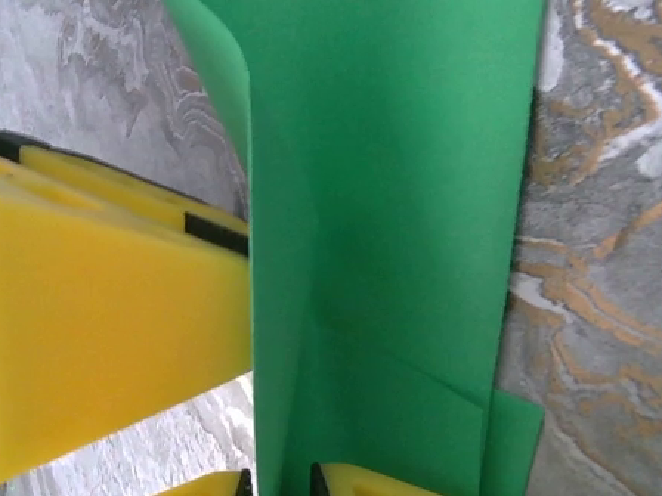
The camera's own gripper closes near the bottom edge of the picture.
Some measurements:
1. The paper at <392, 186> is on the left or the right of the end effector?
right
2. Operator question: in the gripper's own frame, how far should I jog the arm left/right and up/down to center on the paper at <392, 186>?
right: 0.017 m, up: 0.046 m
